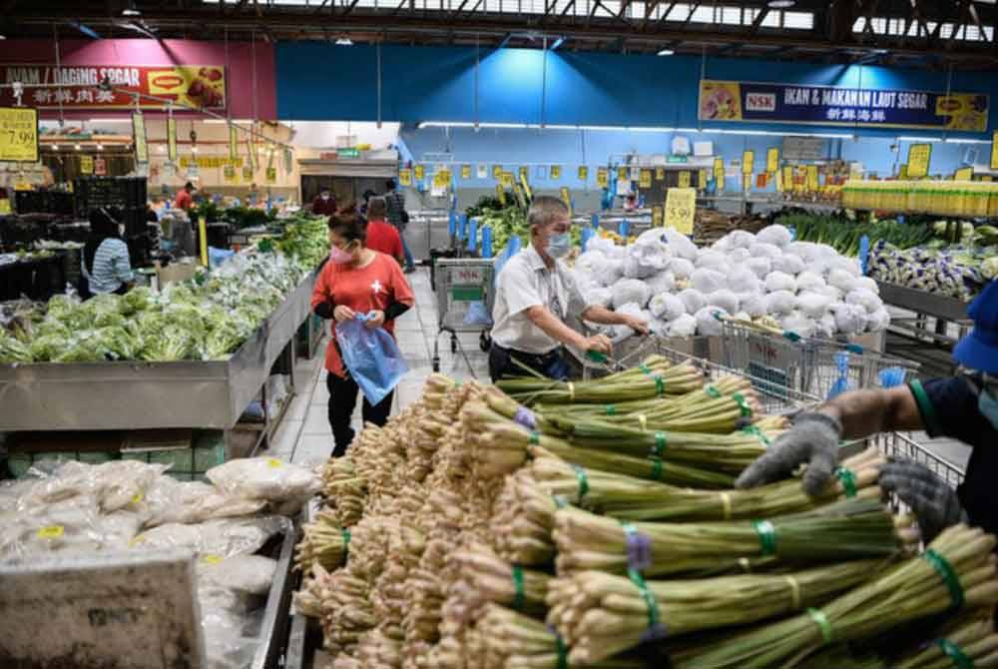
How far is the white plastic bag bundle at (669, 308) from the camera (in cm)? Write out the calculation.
Edge pixels: (648, 306), (685, 306)
True size ≈ 23.0 cm
Size in the image = 685 - 648 = 37 px
Focal length ≈ 800 px
Depth = focal length * true size / size in the image = 800 * 23.0 / 37 = 497.3 cm
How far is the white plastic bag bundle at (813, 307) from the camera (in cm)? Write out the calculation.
Edge pixels: (797, 305), (830, 305)
True size ≈ 21.1 cm
Size in the image = 830 - 797 = 33 px
Depth = focal length * true size / size in the image = 800 * 21.1 / 33 = 511.5 cm
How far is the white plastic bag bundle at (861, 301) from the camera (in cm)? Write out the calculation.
Edge pixels: (849, 292), (882, 308)
True size ≈ 24.3 cm
Size in the image = sqrt((882 - 849)^2 + (308 - 292)^2) = 37 px
Depth = focal length * true size / size in the image = 800 * 24.3 / 37 = 525.4 cm
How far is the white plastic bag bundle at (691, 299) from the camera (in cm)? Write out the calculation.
Edge pixels: (683, 288), (696, 312)
True size ≈ 17.0 cm
Size in the image = sqrt((696 - 683)^2 + (312 - 288)^2) = 27 px
Depth = focal length * true size / size in the image = 800 * 17.0 / 27 = 503.7 cm
